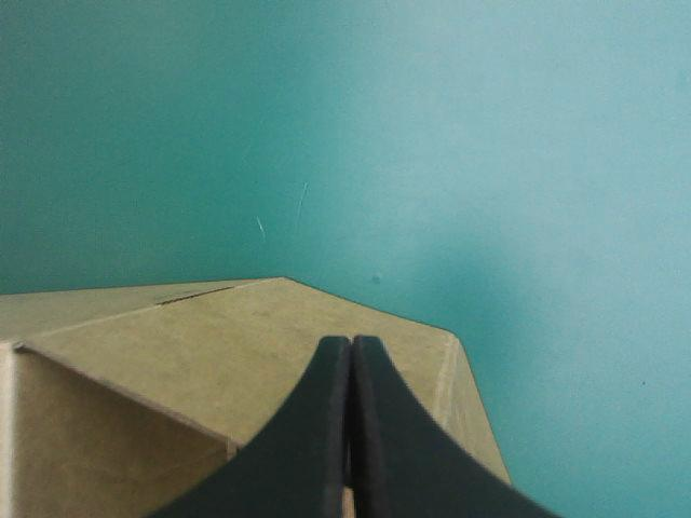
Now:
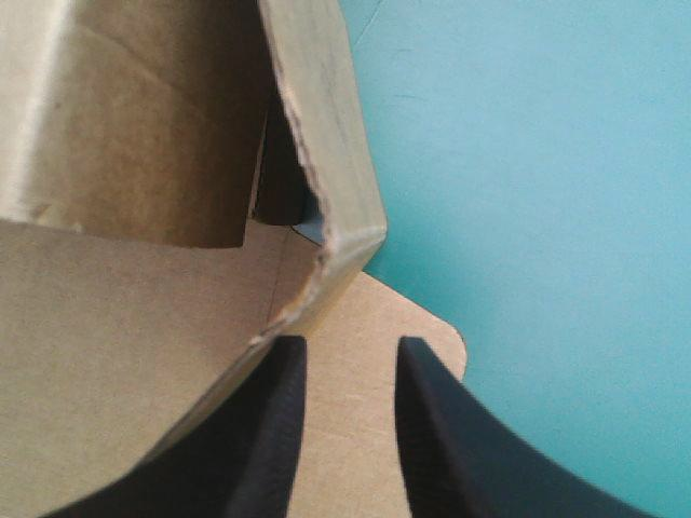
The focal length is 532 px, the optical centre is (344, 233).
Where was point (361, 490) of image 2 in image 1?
out of view
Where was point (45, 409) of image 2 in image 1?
out of view
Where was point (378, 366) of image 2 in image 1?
out of view
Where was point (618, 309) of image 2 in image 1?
out of view
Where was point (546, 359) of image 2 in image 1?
out of view
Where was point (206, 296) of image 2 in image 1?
out of view
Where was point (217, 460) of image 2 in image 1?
on the gripper
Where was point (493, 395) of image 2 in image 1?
out of view
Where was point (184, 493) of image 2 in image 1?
on the gripper
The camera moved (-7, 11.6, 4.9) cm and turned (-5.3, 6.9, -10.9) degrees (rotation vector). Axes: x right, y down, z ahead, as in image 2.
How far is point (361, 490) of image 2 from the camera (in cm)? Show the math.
Match in image 1: out of view, so can't triangulate
Estimated depth ≈ 25.9 cm
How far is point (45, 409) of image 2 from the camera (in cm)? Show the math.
Match in image 1: out of view, so can't triangulate
Estimated depth ≈ 27.8 cm
